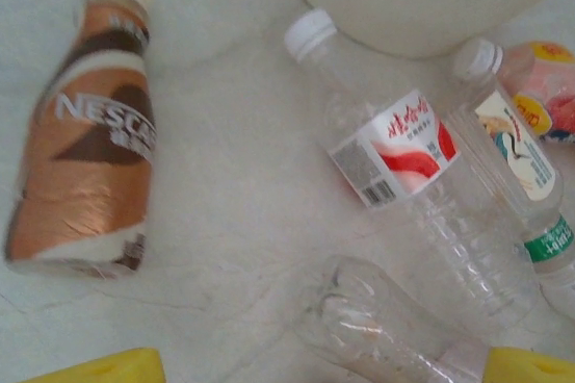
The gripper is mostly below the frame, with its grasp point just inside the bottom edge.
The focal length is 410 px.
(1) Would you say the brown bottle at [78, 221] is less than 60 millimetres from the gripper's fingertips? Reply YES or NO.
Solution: NO
